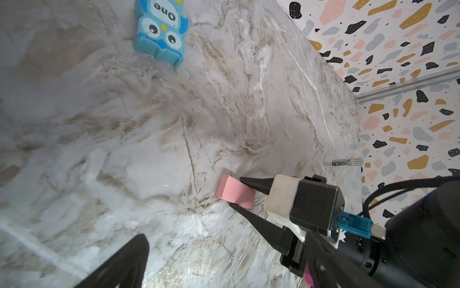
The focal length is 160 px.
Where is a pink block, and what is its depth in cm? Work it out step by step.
Location: (237, 193)
Opposite edges: (232, 202), (240, 182)
Apparent size = √((240 - 232)² + (202 - 182)²) = 22 px
Real size ≈ 2.9 cm
Depth = focal length × real size / apparent size = 160 × 2.9 / 22 = 21.1 cm
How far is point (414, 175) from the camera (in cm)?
60.4
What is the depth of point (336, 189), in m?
0.108
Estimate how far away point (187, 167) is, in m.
0.199
